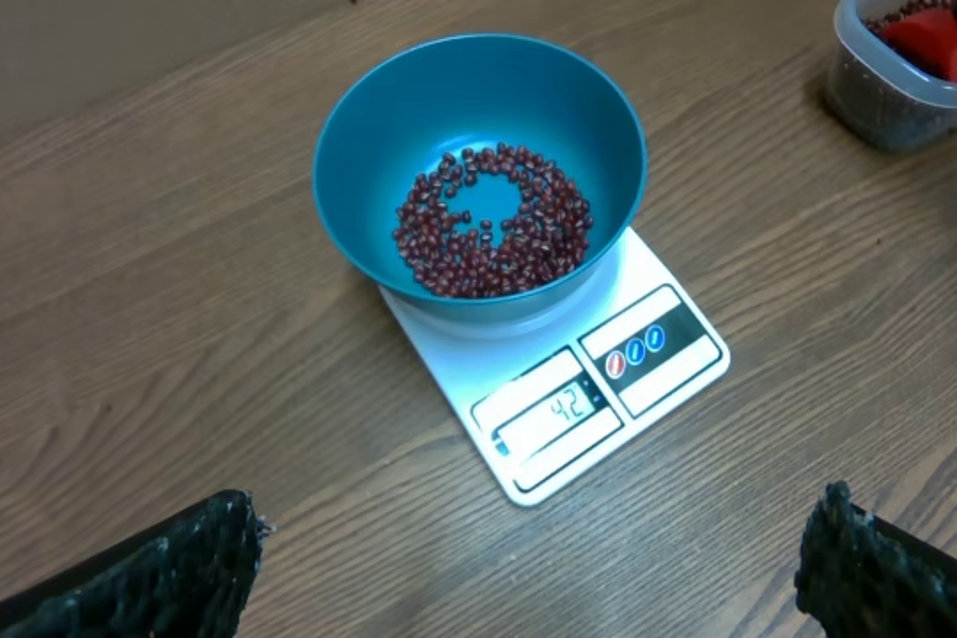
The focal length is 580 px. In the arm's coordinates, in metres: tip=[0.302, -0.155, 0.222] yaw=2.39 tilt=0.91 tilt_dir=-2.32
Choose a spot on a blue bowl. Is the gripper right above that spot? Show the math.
Blue bowl: at (479, 89)
Spot straight below the gripper: (538, 576)
Error right in the image ≈ -0.037 m
Error up in the image ≈ 0.265 m
Image right, in the arm's axes = (cos(yaw), sin(yaw)) = (cos(2.39), sin(2.39)) = (-0.731, 0.683)
Image up, in the arm's axes = (-sin(yaw), cos(yaw)) = (-0.683, -0.731)
Move = error right × image right + error up × image up = -0.037 × (-0.731, 0.683) + 0.265 × (-0.683, -0.731) = (-0.154, -0.219) m
Target = tip + move = (0.302, -0.155) + (-0.154, -0.219) = (0.148, -0.374) m
Distance to move = √((-0.154)² + (-0.219)²) = 0.268 m
Lined up (within 0.02 m)? 0.268 ≥ 0.02, so no
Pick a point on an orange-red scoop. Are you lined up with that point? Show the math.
Orange-red scoop: at (936, 45)
Spot straight below the gripper: (538, 576)
Error right in the image ≈ 0.251 m
Error up in the image ≈ 0.303 m
Image right, in the arm's axes = (cos(yaw), sin(yaw)) = (cos(2.39), sin(2.39)) = (-0.731, 0.683)
Image up, in the arm's axes = (-sin(yaw), cos(yaw)) = (-0.683, -0.731)
Move = error right × image right + error up × image up = 0.251 × (-0.731, 0.683) + 0.303 × (-0.683, -0.731) = (-0.390, -0.050) m
Target = tip + move = (0.302, -0.155) + (-0.390, -0.050) = (-0.088, -0.205) m
Distance to move = √((-0.390)² + (-0.050)²) = 0.393 m
Lined up (within 0.02 m)? 0.393 ≥ 0.02, so no
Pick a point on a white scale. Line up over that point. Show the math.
White scale: at (559, 380)
Spot straight below the gripper: (538, 576)
Error right in the image ≈ 0.011 m
Error up in the image ≈ 0.101 m
Image right, in the arm's axes = (cos(yaw), sin(yaw)) = (cos(2.39), sin(2.39)) = (-0.731, 0.683)
Image up, in the arm's axes = (-sin(yaw), cos(yaw)) = (-0.683, -0.731)
Move = error right × image right + error up × image up = 0.011 × (-0.731, 0.683) + 0.101 × (-0.683, -0.731) = (-0.077, -0.066) m
Target = tip + move = (0.302, -0.155) + (-0.077, -0.066) = (0.225, -0.221) m
Distance to move = √((-0.077)² + (-0.066)²) = 0.101 m
Lined up before the move (within 0.02 m)? 0.101 ≥ 0.02, so no
